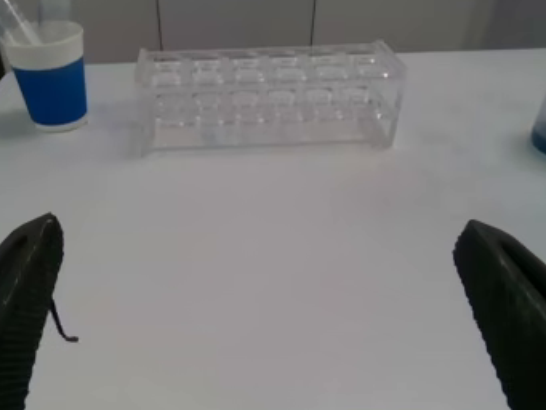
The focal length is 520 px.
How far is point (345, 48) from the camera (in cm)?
50.4
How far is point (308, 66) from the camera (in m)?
0.484
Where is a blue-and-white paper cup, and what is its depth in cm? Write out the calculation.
Location: (47, 63)
Endpoints: (42, 25), (48, 130)
Size in pixels = sqrt((48 - 42)^2 + (130 - 25)^2) = 105 px
Real size: about 10.4 cm
Distance from the camera = focal length * real size / size in pixels = 520 * 10.4 / 105 = 51.5 cm
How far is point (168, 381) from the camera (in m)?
0.294
